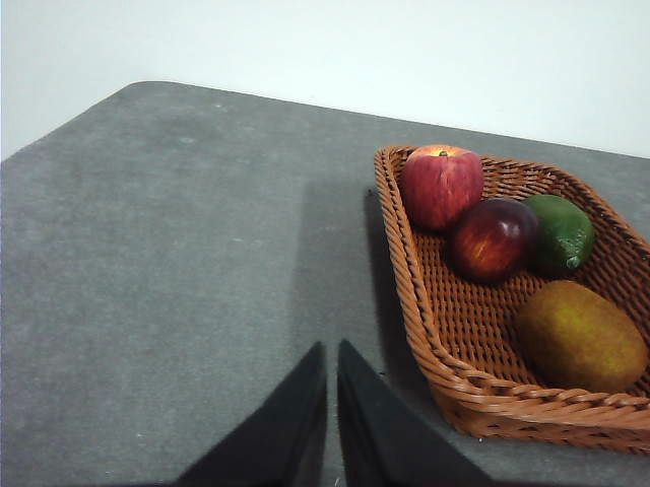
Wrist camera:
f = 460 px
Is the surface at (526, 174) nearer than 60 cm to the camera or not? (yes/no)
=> Yes
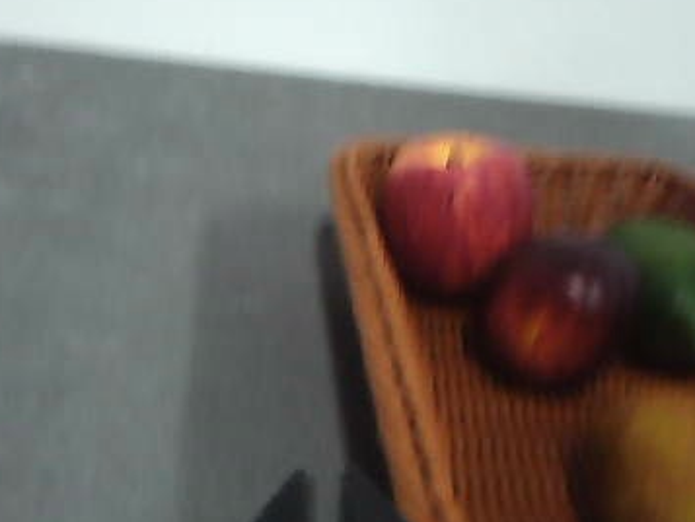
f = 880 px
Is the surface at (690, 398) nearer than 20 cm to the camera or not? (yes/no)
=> No
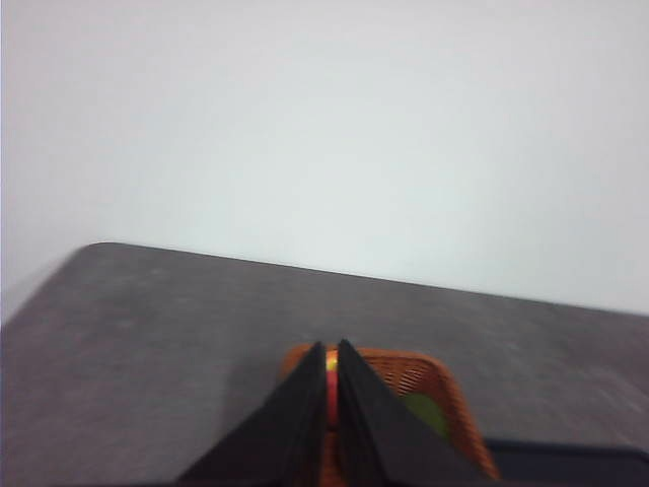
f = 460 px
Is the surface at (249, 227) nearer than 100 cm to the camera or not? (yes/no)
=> Yes
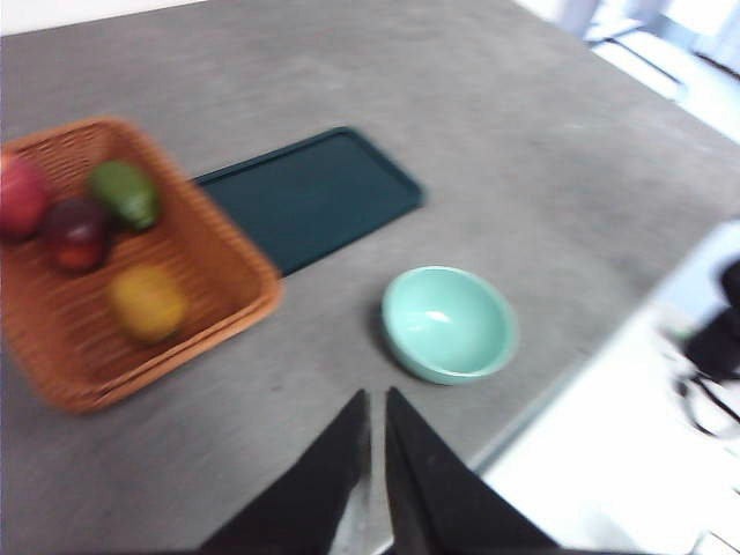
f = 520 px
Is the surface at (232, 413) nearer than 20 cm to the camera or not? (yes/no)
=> No
